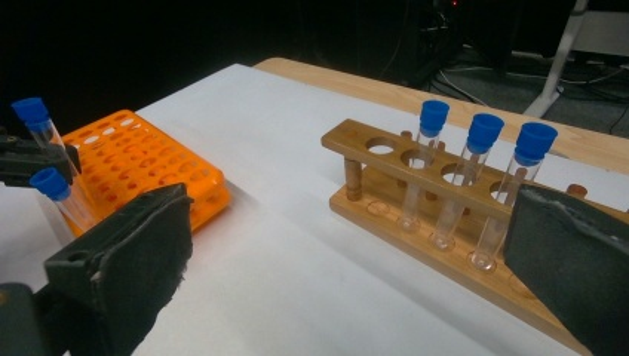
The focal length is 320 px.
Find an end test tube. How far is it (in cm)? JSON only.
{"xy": [46, 181], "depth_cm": 20.8}
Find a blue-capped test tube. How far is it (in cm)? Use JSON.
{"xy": [536, 138], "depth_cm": 16.1}
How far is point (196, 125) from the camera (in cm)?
47.9
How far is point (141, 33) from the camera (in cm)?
105.0
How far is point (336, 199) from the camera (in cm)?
30.3
